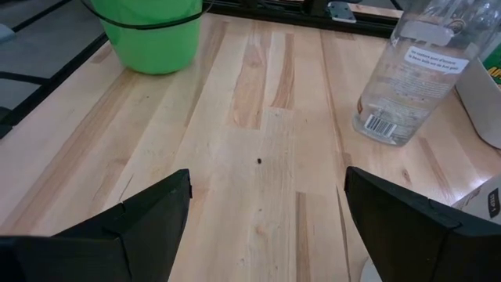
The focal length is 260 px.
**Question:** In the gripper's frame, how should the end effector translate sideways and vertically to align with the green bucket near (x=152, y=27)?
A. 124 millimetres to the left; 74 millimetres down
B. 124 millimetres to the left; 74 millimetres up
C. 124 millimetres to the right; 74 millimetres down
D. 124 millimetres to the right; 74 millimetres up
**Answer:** B

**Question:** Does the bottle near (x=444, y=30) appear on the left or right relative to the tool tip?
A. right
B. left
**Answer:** A

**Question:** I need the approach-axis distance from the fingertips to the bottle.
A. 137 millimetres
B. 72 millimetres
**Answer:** A

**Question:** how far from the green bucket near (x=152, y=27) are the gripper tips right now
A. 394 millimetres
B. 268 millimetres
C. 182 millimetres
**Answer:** B

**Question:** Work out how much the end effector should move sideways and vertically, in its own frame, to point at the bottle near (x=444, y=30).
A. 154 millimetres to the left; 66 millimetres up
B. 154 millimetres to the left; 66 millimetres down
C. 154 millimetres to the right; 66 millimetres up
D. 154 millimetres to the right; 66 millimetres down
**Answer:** C

